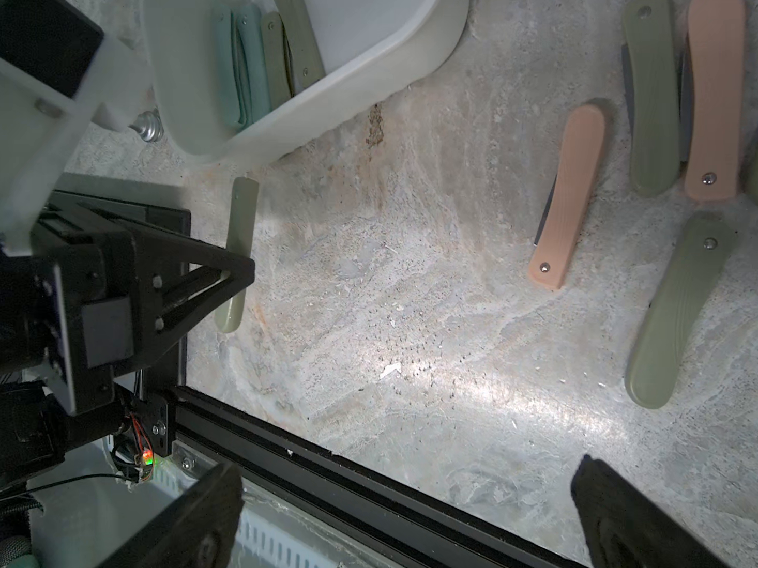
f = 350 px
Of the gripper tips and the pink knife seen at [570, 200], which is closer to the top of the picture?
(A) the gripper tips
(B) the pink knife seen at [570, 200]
B
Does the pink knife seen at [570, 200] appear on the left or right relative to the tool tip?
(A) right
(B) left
A
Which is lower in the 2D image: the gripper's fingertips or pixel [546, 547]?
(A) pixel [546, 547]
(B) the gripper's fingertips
A
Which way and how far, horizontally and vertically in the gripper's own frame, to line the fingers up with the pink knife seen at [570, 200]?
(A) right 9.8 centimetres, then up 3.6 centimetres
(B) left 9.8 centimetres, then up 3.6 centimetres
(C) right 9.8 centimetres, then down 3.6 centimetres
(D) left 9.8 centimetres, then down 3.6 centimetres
A
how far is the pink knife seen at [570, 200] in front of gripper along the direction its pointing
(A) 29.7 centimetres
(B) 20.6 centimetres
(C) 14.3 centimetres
C
